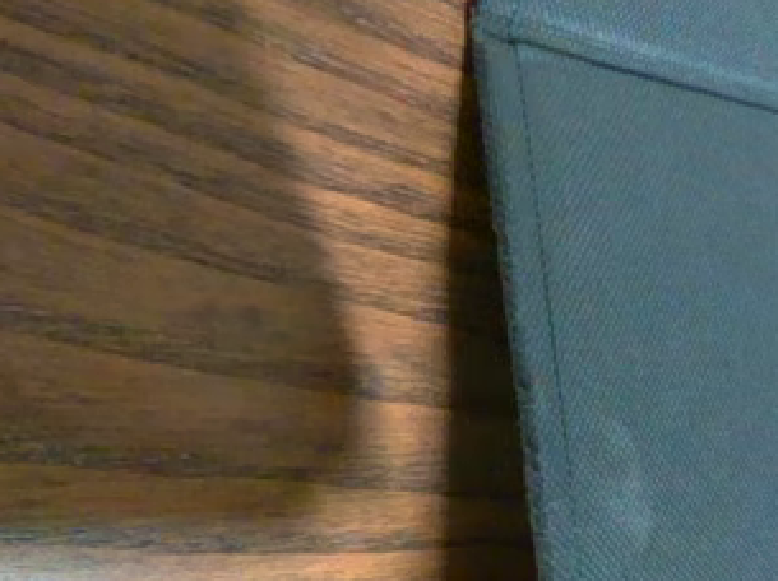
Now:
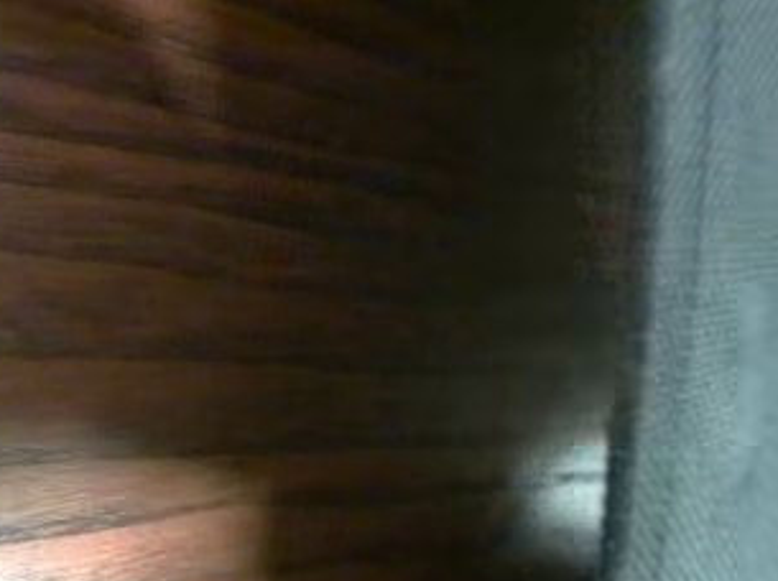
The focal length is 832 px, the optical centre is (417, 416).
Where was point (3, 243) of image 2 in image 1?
[380, 304]
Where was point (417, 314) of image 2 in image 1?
hidden
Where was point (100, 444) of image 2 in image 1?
[403, 478]
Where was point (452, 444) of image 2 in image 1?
hidden
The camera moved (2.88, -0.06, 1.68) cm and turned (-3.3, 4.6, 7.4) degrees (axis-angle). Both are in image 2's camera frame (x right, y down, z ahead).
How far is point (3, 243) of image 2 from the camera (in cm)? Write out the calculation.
Same point in image 1: (380, 304)
Lens distortion: small
Corrected for the turn = (380, 304) rotated by (3.3, -4.6, -7.4) degrees = (295, 264)
Parallax in x = 295 - 3 = 292 px
Pixels from centre = 295 - 417 = -122 px
Depth = (focal length * move right - pixels from centre * move ahead) / parallax = (832 * 2.88 - (-122) * 1.68) / 292 = (2396.16 - (-204.96)) / 292 = 2601.12 / 292 = 8.9 cm
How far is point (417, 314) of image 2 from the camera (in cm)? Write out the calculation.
Same point in image 1: hidden, so can't triangulate
Depth by eye ~ 13.6 cm
